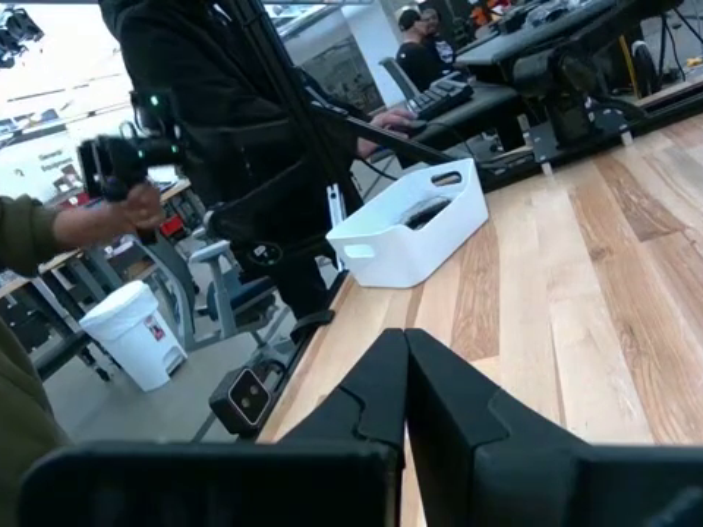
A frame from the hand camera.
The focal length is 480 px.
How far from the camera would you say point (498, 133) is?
The depth is 109.0 cm.
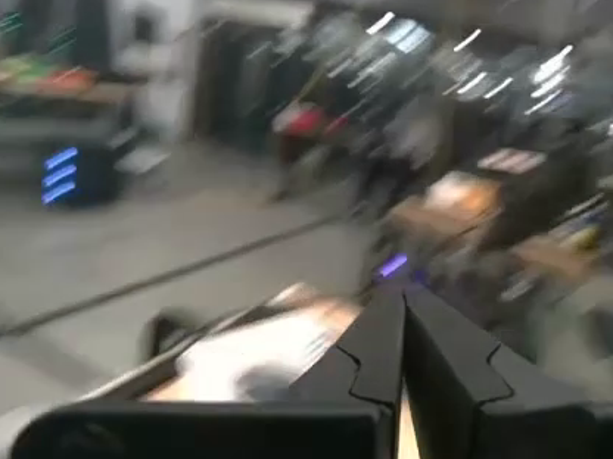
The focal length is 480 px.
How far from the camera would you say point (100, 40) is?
The depth is 367.1 cm.
